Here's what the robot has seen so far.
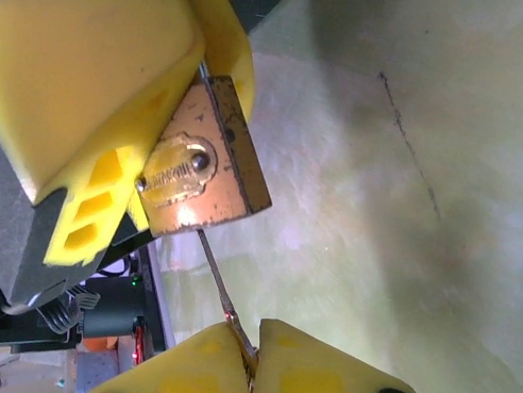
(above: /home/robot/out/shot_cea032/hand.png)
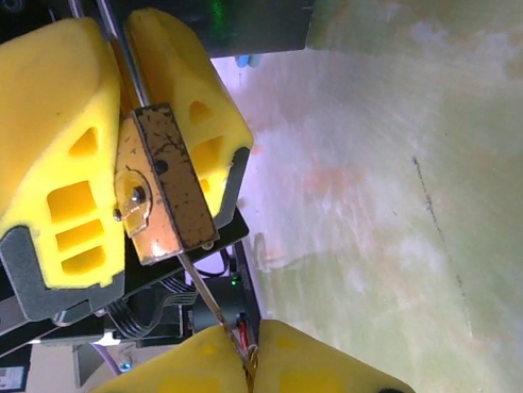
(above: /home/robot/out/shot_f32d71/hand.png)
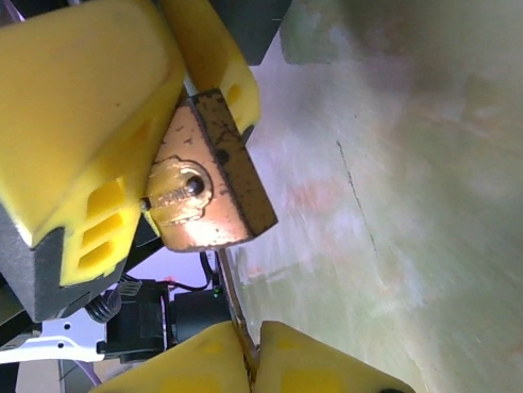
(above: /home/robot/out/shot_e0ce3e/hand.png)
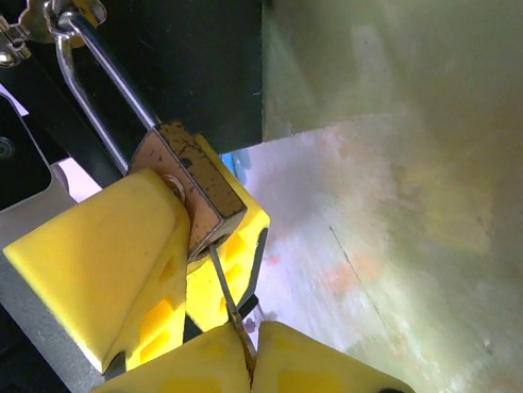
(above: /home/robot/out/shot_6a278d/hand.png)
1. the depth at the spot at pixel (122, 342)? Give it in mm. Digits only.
85
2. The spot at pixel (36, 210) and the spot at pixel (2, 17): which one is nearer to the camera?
spot at pixel (2, 17)
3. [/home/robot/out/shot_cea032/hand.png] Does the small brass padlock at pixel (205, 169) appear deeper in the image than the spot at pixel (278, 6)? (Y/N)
N
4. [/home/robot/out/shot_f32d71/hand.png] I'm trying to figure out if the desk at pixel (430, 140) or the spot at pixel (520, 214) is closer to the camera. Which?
spot at pixel (520, 214)
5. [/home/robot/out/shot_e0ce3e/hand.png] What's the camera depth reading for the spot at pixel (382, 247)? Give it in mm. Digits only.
105
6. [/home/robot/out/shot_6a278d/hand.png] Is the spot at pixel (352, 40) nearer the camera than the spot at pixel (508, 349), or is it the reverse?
spot at pixel (508, 349)
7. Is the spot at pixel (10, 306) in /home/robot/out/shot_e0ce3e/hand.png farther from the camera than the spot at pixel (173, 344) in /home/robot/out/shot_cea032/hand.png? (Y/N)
N
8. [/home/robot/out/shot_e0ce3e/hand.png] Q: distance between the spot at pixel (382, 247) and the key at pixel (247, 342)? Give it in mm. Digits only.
44
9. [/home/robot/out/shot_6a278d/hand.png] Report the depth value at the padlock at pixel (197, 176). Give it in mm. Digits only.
85
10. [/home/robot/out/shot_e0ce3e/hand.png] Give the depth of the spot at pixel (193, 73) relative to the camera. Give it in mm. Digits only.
71
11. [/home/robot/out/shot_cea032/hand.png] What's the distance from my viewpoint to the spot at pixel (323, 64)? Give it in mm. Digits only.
122
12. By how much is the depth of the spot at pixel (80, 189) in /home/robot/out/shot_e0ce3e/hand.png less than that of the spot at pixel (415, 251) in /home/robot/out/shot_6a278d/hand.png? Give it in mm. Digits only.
26
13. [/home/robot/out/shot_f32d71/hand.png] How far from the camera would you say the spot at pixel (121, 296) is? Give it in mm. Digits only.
117
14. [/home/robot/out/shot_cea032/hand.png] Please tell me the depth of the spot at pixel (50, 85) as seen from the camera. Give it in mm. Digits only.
61
